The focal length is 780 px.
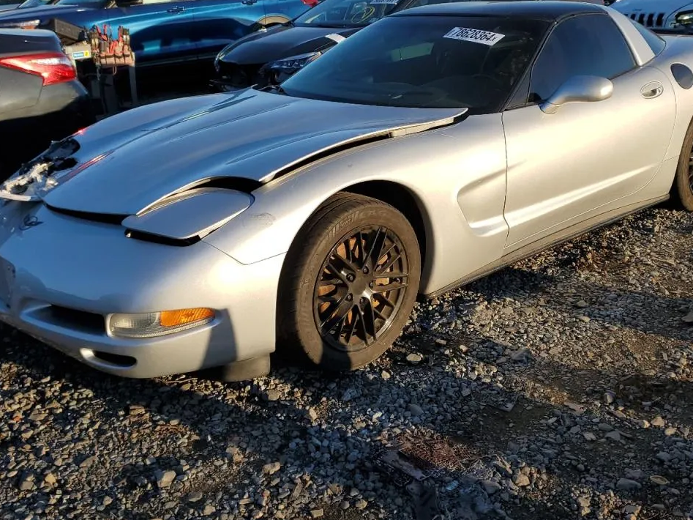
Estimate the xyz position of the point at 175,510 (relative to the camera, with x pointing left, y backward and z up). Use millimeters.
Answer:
(531, -2481, -779)

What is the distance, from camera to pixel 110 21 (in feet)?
29.9

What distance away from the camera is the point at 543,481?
254 centimetres

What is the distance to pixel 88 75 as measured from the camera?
8152 millimetres

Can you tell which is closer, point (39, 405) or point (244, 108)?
point (39, 405)

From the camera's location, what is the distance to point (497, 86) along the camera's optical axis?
12.5 ft

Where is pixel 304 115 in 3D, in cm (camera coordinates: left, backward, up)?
(19, -363, 68)

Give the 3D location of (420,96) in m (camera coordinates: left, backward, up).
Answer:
(-0.37, -3.83, 0.81)

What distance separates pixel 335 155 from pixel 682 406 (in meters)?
1.67

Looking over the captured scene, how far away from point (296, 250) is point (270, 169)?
1.09 feet

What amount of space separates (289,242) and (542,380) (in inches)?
46.8

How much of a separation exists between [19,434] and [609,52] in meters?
3.57

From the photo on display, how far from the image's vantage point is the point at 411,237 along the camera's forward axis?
328 centimetres

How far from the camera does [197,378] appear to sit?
3.24 m

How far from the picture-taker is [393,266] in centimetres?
329

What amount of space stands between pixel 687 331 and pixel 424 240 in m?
1.31

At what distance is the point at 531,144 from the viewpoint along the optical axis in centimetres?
367

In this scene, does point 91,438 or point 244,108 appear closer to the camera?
point 91,438

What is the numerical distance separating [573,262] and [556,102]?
41.4 inches

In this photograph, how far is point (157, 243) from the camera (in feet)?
9.25

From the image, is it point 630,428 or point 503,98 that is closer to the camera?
point 630,428
